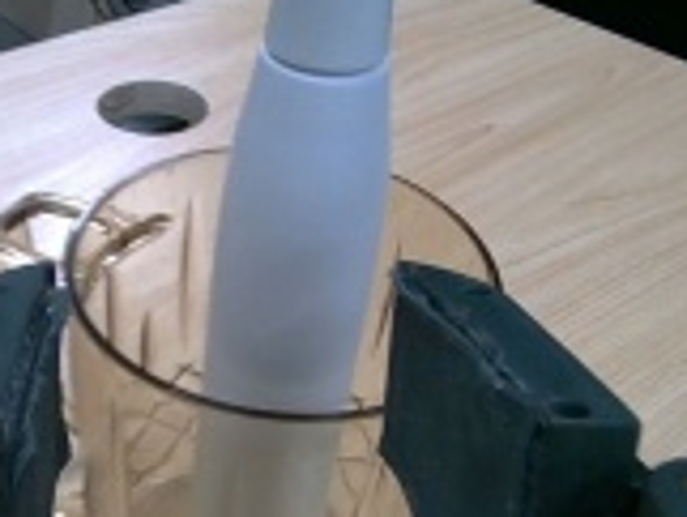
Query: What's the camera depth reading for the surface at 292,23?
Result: It's roughly 13.6 cm from the lens.
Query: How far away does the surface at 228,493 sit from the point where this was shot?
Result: It's roughly 15.1 cm from the lens.
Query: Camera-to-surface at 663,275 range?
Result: 36.0 cm.
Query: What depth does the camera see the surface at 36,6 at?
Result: I'd say 161.3 cm.
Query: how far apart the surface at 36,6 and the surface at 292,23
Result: My estimate is 163.0 cm.
